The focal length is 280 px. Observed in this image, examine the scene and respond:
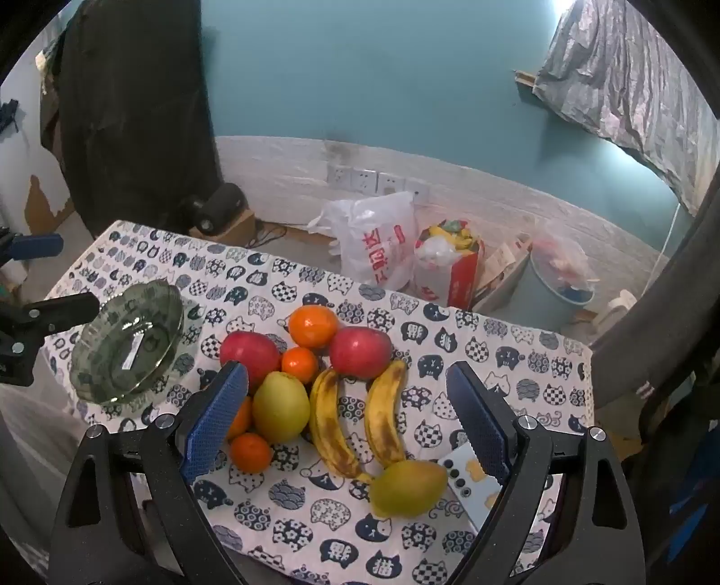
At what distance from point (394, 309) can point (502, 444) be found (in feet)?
1.11

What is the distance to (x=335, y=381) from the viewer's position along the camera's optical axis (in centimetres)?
32.3

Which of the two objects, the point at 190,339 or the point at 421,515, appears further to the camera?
the point at 190,339

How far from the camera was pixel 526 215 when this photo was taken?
69.6 centimetres

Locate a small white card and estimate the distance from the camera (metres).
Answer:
[468,486], 0.242 metres

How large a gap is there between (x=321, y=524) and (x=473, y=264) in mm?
684

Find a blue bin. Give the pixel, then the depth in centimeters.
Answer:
(554,296), 57.3 centimeters

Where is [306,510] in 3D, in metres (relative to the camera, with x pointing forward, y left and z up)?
(0.228, 0.045, -0.235)

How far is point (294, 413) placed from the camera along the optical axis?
260 millimetres

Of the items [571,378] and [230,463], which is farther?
[571,378]

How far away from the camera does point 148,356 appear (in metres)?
0.35

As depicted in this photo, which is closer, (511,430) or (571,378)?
(511,430)

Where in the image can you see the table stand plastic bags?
(378, 238)

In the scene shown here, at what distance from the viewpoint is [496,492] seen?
0.751 feet

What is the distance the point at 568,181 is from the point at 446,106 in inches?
16.21

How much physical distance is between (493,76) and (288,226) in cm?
92.0

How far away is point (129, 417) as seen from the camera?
0.870ft

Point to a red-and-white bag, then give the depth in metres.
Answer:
(450, 270), 0.666 metres

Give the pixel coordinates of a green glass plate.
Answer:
(130, 342)

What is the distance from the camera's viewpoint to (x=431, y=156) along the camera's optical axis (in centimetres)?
70.8

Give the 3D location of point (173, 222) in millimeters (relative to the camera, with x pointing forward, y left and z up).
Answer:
(880, 660, 259)

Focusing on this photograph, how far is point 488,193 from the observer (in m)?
0.71
